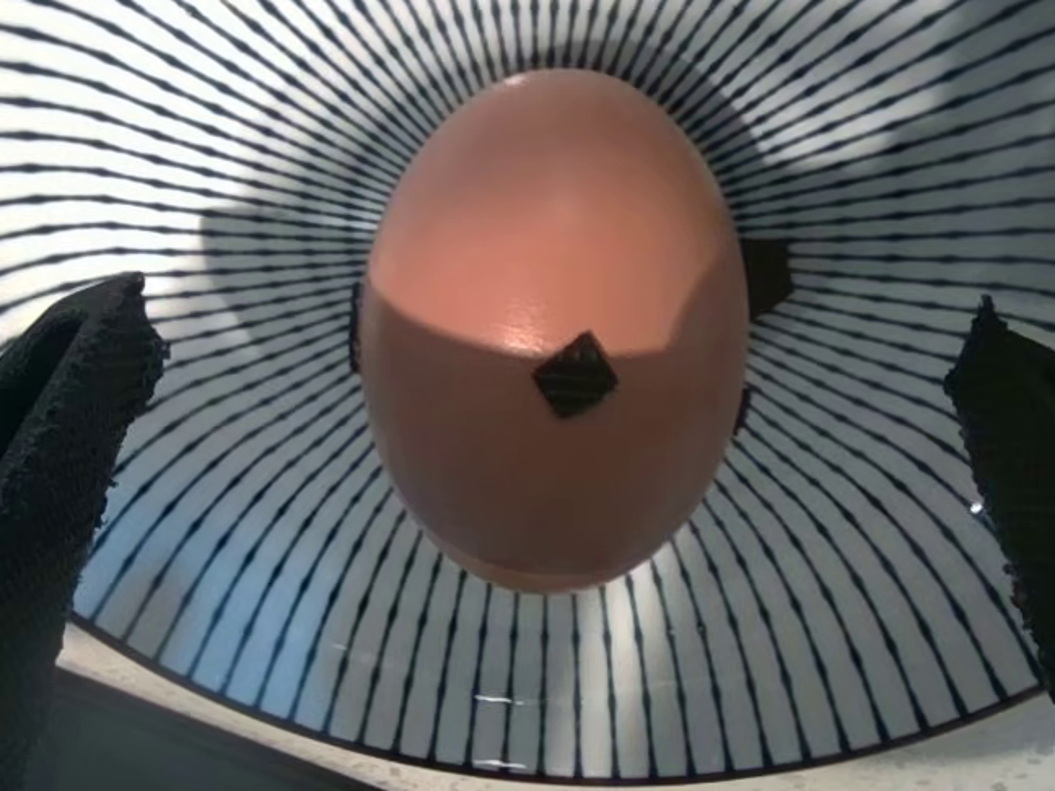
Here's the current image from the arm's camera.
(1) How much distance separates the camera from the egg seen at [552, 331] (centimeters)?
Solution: 10.3 cm
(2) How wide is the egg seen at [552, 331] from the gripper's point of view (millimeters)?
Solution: 42 mm
